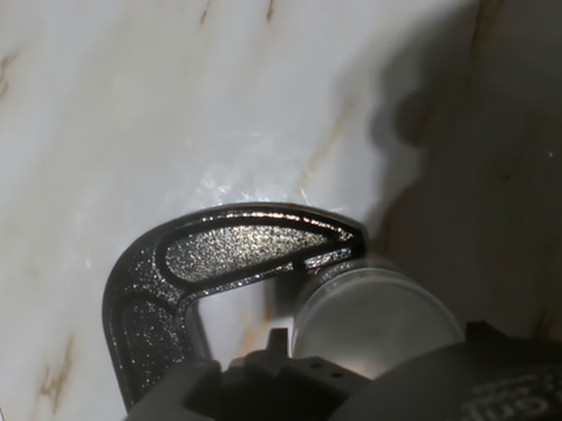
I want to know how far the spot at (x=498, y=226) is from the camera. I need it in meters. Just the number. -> 0.275
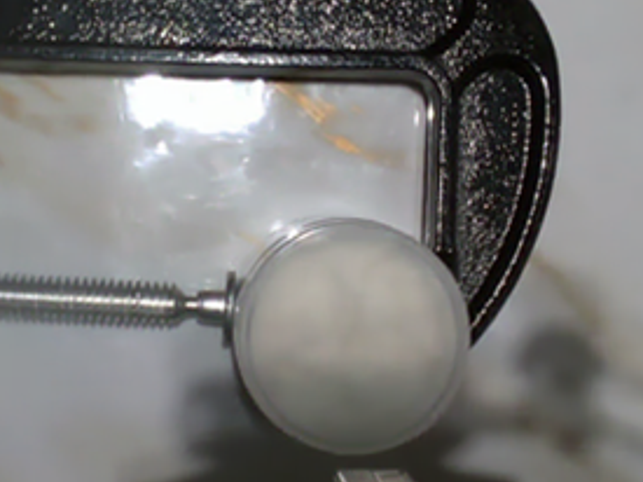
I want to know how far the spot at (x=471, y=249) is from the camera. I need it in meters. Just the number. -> 0.366
